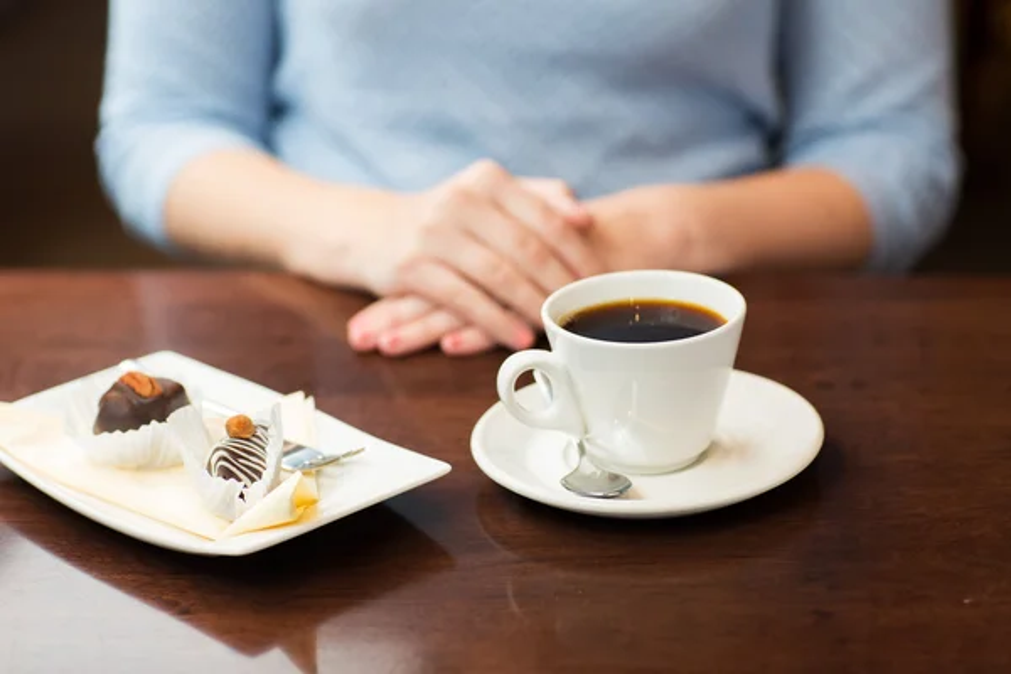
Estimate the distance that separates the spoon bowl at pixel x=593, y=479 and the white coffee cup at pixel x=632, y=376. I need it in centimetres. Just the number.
5
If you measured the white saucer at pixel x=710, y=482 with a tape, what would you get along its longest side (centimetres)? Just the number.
15
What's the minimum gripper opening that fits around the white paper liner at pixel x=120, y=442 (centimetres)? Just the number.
5
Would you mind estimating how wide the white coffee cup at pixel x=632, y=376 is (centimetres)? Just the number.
9
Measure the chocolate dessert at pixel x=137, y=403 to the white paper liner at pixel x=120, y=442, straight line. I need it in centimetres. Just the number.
3
